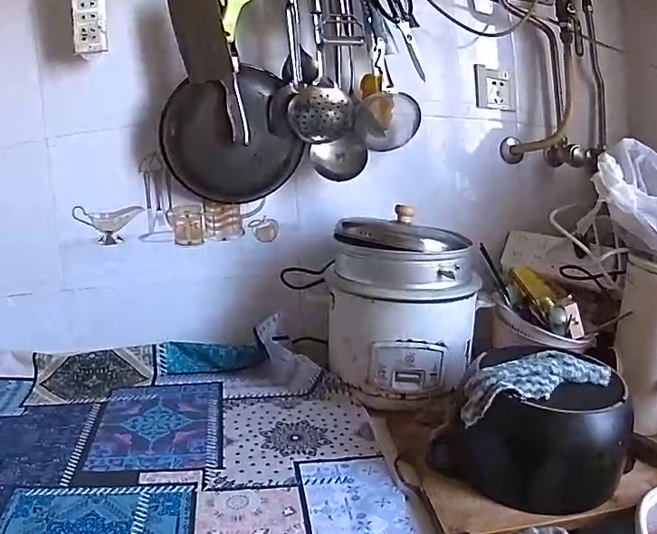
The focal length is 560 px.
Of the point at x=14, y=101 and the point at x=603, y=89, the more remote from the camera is the point at x=603, y=89.
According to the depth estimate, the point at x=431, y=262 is 78.3 centimeters from the camera.
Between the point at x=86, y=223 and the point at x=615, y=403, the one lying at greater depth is the point at x=86, y=223.
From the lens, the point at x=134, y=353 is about 98.1 centimeters away.
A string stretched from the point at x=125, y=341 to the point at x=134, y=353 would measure 3.0 centimeters.
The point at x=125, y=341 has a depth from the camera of 98.7 centimeters.
